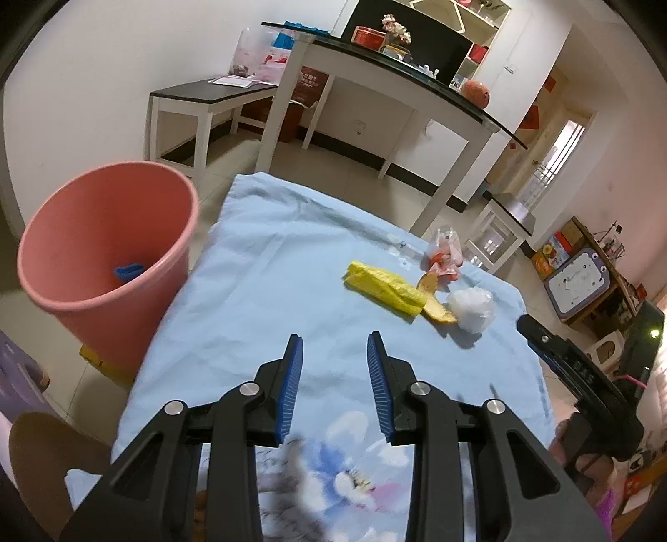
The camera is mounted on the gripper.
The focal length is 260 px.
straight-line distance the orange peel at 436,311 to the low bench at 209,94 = 102.5 centimeters.
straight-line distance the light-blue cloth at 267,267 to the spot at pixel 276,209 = 9.2 centimeters.
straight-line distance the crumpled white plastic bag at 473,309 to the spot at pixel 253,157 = 146.1 centimeters.
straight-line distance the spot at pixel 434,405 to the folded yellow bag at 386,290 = 20.2 centimeters.
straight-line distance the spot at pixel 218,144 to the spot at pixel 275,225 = 143.6 centimeters.
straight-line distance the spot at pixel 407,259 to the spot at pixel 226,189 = 102.5 centimeters.
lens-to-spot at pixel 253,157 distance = 135.5 centimeters.
